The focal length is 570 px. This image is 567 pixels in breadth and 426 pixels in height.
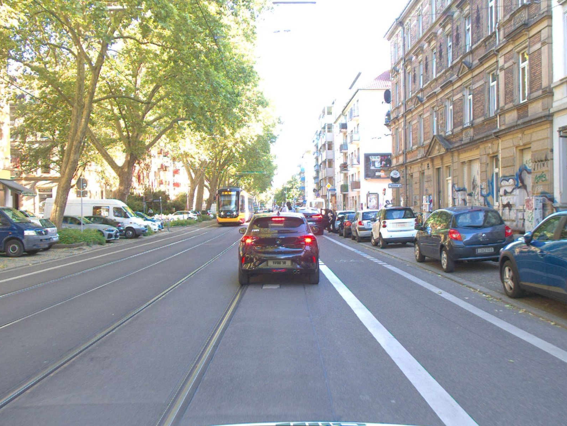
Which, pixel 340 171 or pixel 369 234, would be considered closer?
pixel 369 234

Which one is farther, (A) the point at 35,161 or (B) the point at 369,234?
(A) the point at 35,161

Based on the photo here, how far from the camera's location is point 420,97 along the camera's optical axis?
39.5 meters

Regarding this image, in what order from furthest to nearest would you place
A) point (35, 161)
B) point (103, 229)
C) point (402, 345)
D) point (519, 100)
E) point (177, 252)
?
1. point (35, 161)
2. point (103, 229)
3. point (519, 100)
4. point (177, 252)
5. point (402, 345)

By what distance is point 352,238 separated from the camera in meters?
30.1

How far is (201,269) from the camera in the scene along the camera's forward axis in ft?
49.5

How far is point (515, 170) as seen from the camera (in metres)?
24.2

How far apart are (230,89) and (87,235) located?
41.8 ft

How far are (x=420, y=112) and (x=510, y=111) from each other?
1546 centimetres

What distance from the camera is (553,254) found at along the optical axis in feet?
27.9

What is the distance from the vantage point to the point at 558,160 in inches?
811

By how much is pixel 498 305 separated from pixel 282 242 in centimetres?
411

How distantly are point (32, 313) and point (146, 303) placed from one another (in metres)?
1.76

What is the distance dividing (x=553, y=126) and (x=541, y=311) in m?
14.4

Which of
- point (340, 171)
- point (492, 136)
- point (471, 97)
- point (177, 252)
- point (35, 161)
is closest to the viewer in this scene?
point (177, 252)

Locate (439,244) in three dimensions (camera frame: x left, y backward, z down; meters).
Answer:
(-3.85, -14.07, 0.73)

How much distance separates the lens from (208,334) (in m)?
7.31

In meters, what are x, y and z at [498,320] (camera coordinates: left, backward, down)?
(-3.10, -8.21, 1.47)

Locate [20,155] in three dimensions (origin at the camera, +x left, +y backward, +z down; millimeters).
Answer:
(25611, -56022, -5360)

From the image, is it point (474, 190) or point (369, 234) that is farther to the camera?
point (474, 190)

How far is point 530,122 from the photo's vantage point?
22198 mm

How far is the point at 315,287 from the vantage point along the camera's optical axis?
11452 mm

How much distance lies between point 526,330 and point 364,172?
58.3m
